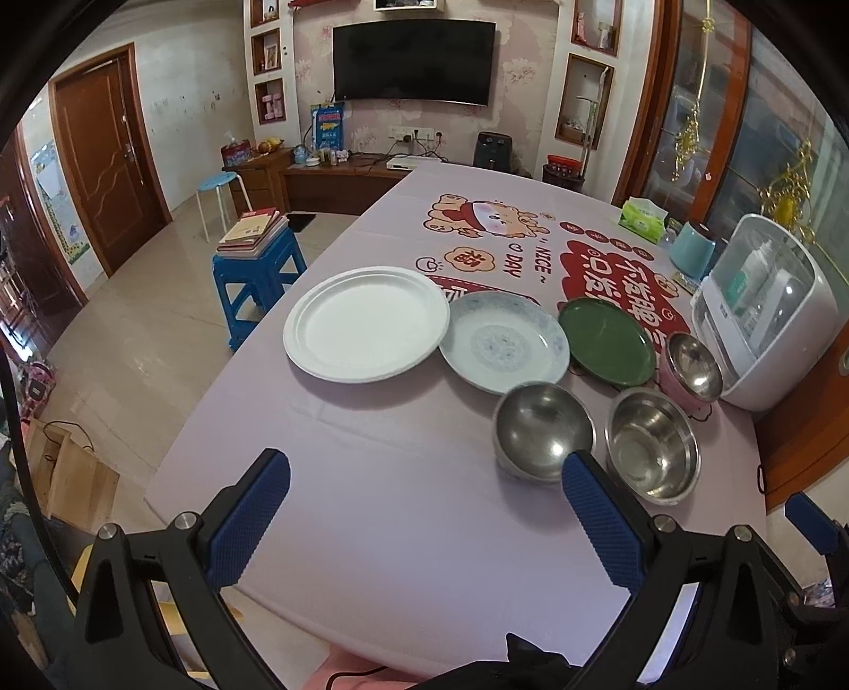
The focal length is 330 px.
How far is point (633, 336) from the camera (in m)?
0.448
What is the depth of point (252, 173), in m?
1.870
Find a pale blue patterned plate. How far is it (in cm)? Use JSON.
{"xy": [504, 343], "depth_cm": 43.6}
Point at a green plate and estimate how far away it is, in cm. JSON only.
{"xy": [608, 340], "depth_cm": 44.8}
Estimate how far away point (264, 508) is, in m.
0.085
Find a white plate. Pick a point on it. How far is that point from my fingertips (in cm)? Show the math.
Where the fingertips would meet: at (422, 445), depth: about 13.1 cm
White plate: at (366, 324), depth: about 45.5 cm
Ahead = object depth - fingertip depth = 45.5 - 13.1 = 32.4 cm
Right of the fingertips: about -7.9 cm
Down from the fingertips: about -8.6 cm
Straight-line distance = sqrt(ahead^2 + right^2 + down^2) = sqrt(32.4^2 + (-7.9)^2 + (-8.6)^2) = 34.4 cm
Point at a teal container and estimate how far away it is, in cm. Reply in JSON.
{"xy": [690, 250], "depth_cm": 58.2}
